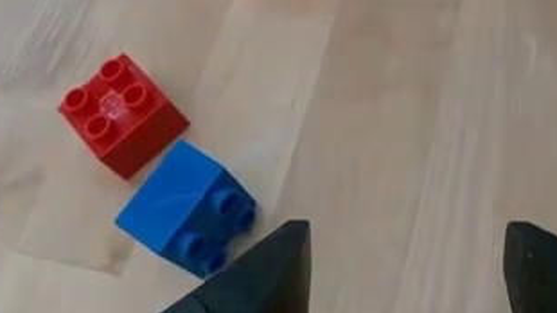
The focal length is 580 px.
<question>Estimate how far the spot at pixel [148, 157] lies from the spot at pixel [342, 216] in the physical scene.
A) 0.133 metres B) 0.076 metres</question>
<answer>B)</answer>
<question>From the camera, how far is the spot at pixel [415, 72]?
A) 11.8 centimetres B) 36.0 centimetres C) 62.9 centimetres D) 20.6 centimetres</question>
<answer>D)</answer>
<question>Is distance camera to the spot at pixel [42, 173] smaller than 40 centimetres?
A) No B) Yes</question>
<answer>B)</answer>
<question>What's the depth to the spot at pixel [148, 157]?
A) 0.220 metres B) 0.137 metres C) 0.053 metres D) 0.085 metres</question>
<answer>A)</answer>
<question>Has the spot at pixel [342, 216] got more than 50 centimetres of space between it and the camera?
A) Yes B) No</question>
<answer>B)</answer>
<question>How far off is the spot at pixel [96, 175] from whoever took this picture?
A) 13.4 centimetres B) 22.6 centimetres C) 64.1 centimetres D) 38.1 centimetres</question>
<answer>B)</answer>
